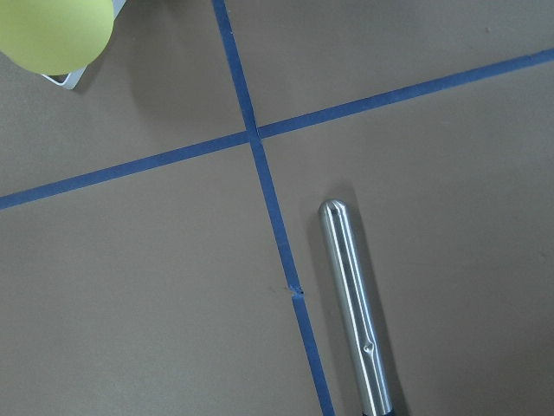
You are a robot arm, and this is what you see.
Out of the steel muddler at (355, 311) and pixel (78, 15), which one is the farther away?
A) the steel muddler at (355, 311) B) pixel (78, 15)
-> A)
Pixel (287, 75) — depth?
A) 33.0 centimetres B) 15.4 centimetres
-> A)
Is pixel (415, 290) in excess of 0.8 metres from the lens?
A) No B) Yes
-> A)
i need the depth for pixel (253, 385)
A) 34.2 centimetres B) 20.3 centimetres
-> A)
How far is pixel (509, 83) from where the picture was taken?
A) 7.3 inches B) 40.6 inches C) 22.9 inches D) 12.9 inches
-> D)
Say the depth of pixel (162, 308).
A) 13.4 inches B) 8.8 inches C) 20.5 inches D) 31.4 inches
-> A)
